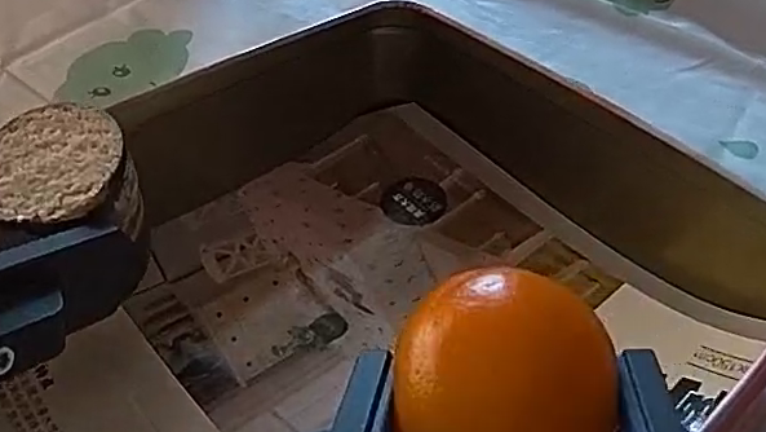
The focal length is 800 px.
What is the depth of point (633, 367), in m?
0.11
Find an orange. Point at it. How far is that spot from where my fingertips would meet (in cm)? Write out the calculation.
Where the fingertips would meet: at (505, 387), depth ≈ 12.9 cm
Orange: at (503, 400), depth ≈ 9.7 cm
Forward = object depth - fingertip depth = 9.7 - 12.9 = -3.2 cm
Right of the fingertips ≈ -0.1 cm
Down from the fingertips ≈ -0.7 cm
Straight-line distance = √(forward² + right² + down²) = √((-3.2)² + (-0.1)² + (-0.7)²) = 3.3 cm
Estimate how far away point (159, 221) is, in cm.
20.6
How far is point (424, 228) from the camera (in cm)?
21.9
